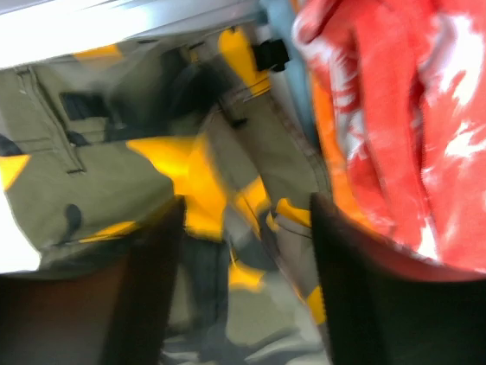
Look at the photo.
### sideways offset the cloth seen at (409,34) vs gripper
7.9 cm to the right

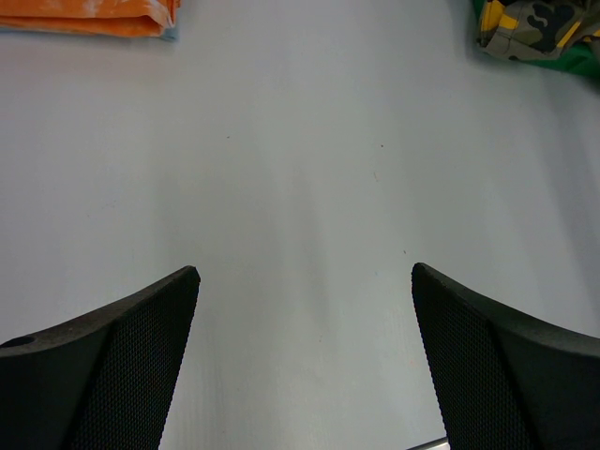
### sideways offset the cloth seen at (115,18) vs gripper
17.9 cm to the left

